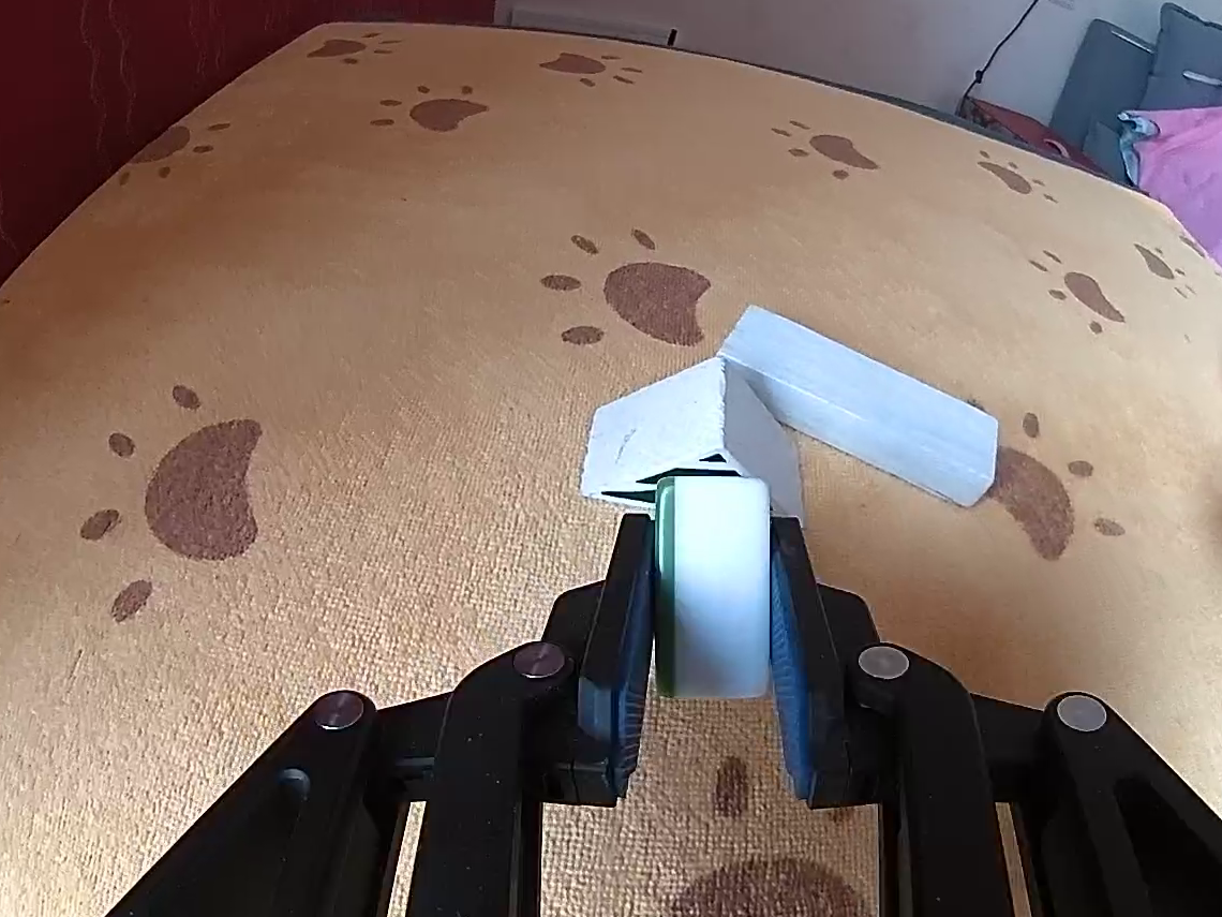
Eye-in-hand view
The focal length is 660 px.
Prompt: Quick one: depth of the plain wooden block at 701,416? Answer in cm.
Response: About 15.2 centimetres

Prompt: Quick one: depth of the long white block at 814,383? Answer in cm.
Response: About 18.8 centimetres

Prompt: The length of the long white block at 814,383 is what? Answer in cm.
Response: About 8.8 centimetres

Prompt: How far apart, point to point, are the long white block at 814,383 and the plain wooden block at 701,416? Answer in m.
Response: About 0.048 metres

